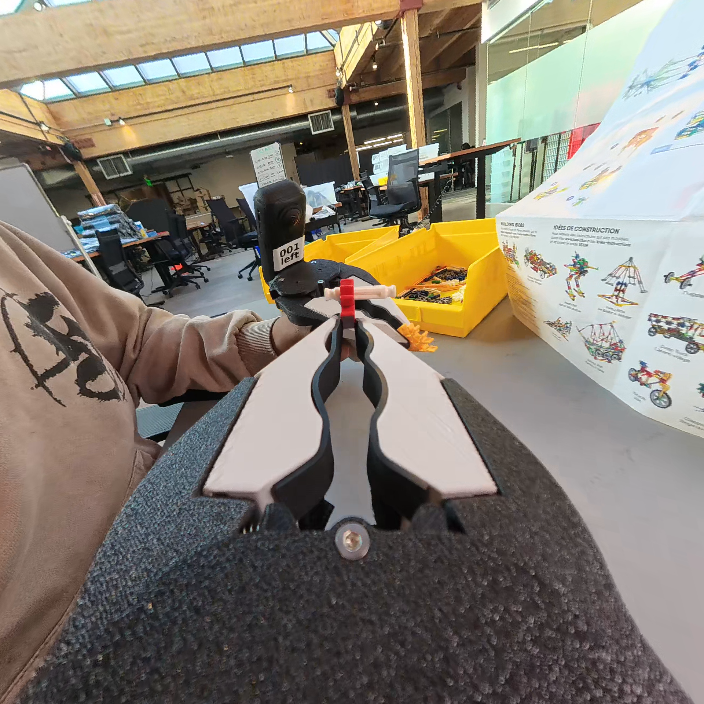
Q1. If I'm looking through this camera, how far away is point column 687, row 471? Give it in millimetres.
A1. Depth: 200 millimetres.

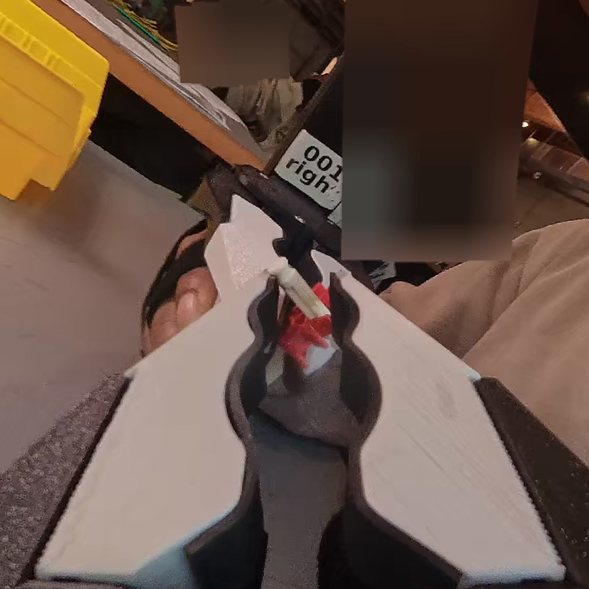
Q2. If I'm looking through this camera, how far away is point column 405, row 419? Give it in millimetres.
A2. Depth: 85 millimetres.

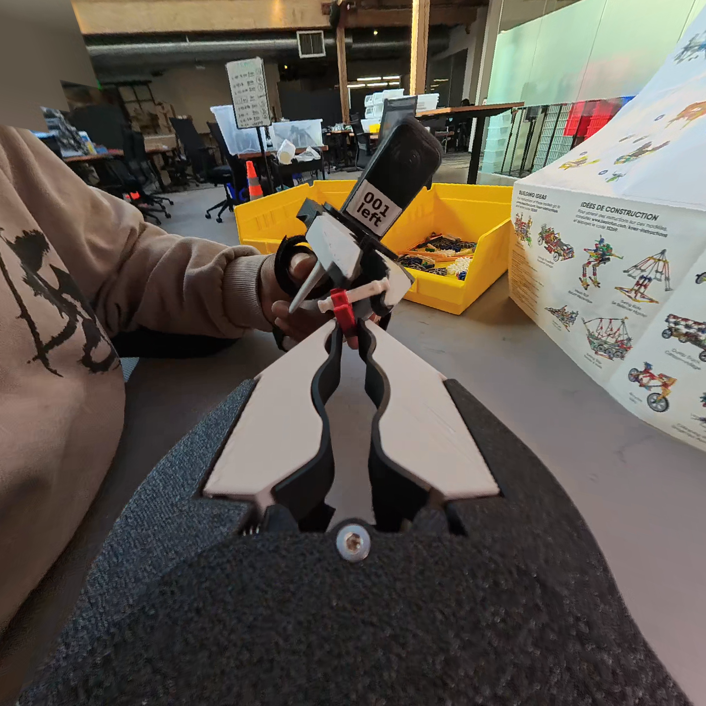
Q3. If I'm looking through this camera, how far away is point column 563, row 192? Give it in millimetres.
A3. Depth: 282 millimetres.

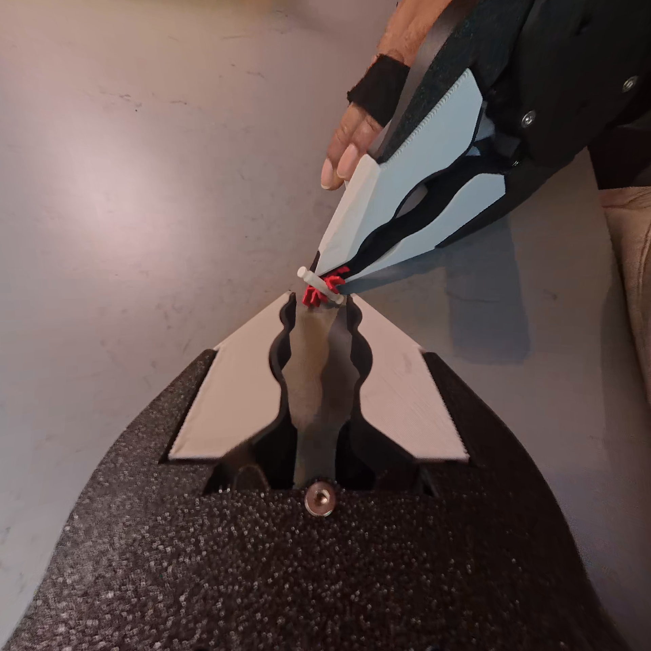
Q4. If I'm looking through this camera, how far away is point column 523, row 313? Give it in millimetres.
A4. Depth: 170 millimetres.

